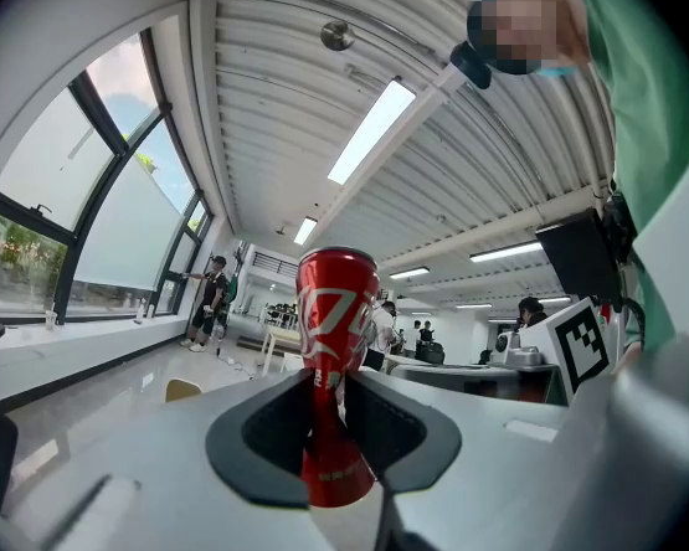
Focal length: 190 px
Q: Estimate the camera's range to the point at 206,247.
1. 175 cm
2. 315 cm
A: 2
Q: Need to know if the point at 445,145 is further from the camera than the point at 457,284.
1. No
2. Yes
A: 1
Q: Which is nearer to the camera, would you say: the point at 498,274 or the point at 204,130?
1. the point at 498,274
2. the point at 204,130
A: 2
